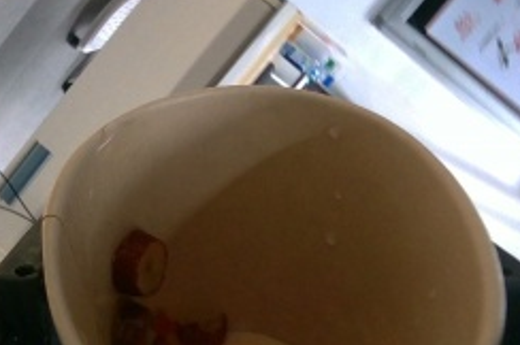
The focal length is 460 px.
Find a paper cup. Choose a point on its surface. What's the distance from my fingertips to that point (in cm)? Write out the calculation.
Where the fingertips would meet: pixel (237, 220), depth ≈ 11.2 cm
Paper cup: pixel (310, 214), depth ≈ 12.1 cm
Ahead = object depth − fingertip depth = 12.1 − 11.2 = 0.9 cm
Right of the fingertips ≈ 2.0 cm
Down from the fingertips ≈ -0.1 cm
Total distance = √(ahead² + right² + down²) = √(0.9² + 2.0² + (-0.1)²) = 2.2 cm
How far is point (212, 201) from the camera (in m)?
0.126
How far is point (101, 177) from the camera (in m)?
0.091
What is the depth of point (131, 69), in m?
1.428
